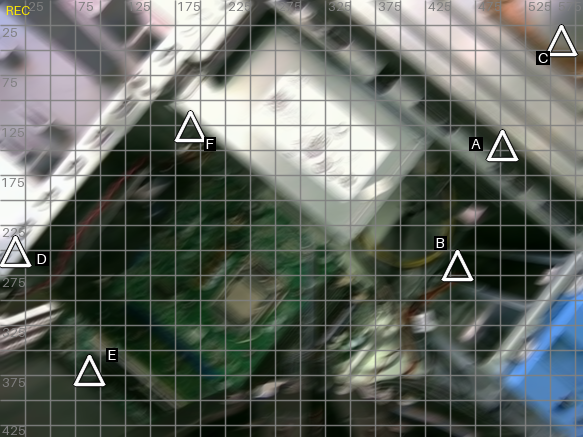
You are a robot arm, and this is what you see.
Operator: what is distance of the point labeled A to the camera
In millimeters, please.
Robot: about 196mm
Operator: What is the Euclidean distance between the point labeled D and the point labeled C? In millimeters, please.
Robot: about 491mm
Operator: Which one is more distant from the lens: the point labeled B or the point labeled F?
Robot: the point labeled B
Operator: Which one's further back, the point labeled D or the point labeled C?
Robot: the point labeled C
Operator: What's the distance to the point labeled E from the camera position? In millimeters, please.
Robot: about 348mm
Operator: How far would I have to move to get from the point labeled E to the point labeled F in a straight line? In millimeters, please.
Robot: about 257mm
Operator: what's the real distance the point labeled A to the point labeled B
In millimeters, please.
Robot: about 166mm
